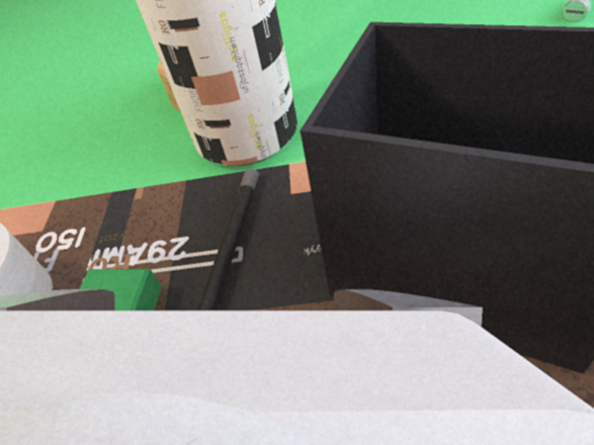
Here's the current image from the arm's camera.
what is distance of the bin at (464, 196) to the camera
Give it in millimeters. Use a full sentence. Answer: Seen from the camera, the bin at (464, 196) lies at a depth of 119 millimeters.
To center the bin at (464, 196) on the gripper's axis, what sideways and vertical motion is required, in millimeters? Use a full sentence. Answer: The sideways and vertical offset from the gripper's axis to the bin at (464, 196) is 66 millimeters right and 38 millimeters up.
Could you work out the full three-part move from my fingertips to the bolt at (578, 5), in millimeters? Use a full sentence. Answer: The move that takes the tool tip to the bolt at (578, 5), in its own frame, is 221 millimeters right, 149 millimeters up and 147 millimeters forward.
